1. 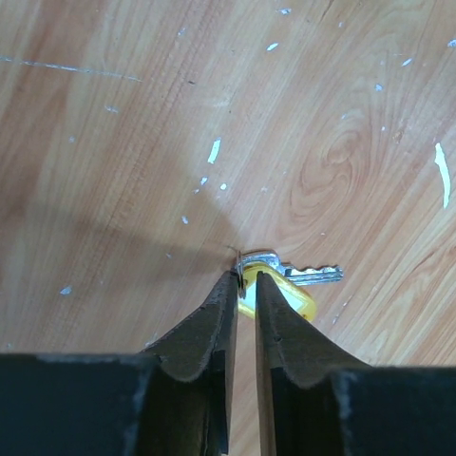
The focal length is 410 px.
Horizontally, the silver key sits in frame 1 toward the right.
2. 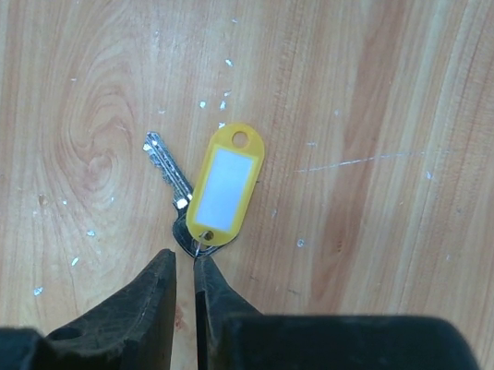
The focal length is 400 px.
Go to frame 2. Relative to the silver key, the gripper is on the right.
